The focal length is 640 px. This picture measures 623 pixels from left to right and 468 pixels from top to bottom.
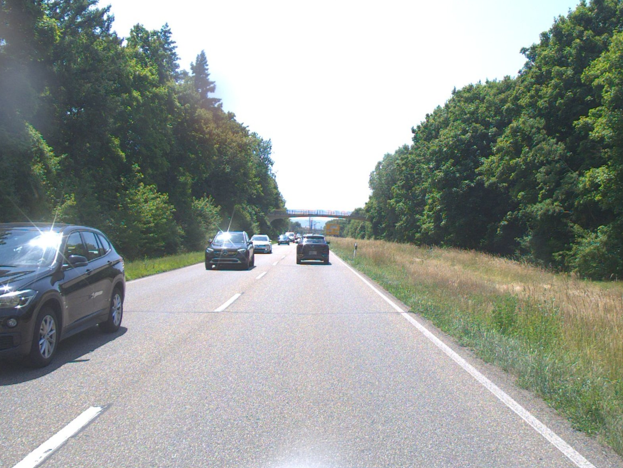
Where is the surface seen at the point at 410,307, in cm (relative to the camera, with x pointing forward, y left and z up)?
(1402, -218, -153)

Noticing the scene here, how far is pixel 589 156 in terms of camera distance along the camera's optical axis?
36227 mm

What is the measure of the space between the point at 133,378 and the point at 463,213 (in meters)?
46.6

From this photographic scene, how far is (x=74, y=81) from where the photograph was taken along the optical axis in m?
32.6

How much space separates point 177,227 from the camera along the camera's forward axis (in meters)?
47.5

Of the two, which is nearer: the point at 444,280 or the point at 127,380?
the point at 127,380

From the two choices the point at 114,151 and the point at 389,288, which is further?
the point at 114,151

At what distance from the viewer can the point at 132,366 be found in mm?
7542

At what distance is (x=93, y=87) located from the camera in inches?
1496

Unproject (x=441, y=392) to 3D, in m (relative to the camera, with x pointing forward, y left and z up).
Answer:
(6.29, -1.28, -1.49)

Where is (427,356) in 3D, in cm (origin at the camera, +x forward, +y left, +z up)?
(809, -148, -149)

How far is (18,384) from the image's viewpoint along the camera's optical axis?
658 centimetres

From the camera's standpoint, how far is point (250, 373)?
23.6 ft

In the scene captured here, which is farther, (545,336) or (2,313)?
(545,336)

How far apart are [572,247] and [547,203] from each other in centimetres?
280

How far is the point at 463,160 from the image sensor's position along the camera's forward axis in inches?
2150

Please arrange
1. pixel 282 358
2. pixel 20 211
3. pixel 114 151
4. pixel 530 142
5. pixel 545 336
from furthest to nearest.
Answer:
1. pixel 530 142
2. pixel 114 151
3. pixel 20 211
4. pixel 545 336
5. pixel 282 358

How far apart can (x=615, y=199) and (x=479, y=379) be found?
2871cm

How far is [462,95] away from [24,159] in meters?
41.8

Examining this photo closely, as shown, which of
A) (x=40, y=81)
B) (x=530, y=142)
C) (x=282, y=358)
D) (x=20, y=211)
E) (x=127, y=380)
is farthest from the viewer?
(x=530, y=142)

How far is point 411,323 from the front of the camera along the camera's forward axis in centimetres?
1120

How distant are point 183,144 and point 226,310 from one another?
152 ft

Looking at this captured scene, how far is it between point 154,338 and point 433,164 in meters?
46.3
